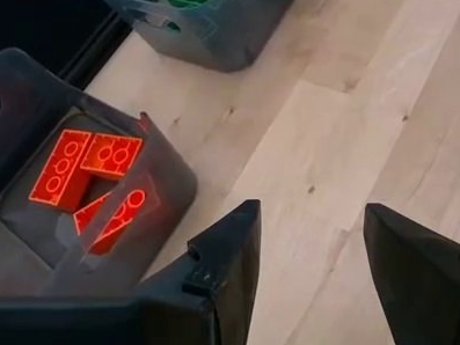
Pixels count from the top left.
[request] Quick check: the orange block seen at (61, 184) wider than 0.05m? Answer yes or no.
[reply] no
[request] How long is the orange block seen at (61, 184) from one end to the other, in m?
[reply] 0.063m
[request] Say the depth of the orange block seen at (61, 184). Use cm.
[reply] 29.1cm
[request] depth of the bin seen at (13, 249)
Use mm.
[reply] 305mm
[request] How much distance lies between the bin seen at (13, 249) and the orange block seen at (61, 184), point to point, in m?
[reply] 0.074m
